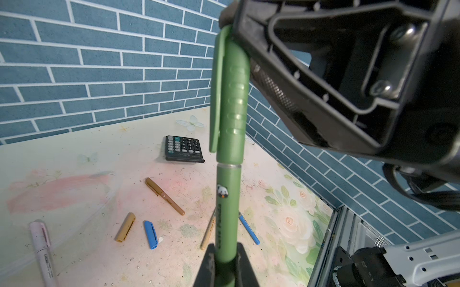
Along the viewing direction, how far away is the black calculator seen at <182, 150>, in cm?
It's roughly 53.2 cm from the lens.
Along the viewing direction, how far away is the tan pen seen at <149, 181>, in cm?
It's roughly 43.4 cm from the lens.
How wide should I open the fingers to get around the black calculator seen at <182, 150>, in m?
0.116 m, roughly.
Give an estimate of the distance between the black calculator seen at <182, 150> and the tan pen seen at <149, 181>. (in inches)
Best guess: 5.7 in.
